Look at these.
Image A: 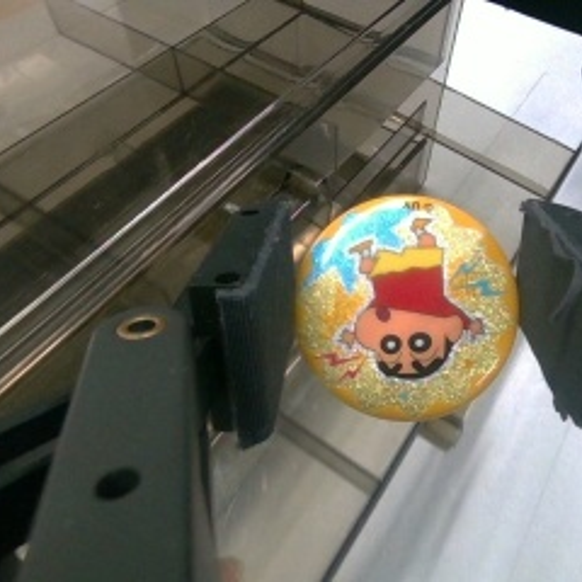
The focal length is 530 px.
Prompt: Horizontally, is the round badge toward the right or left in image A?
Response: Right

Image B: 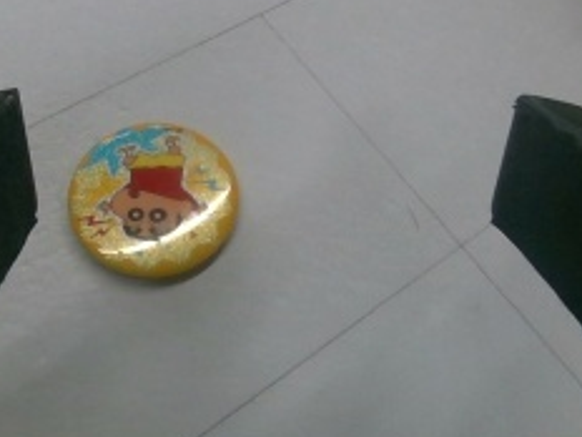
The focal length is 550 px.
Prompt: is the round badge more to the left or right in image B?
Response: Left

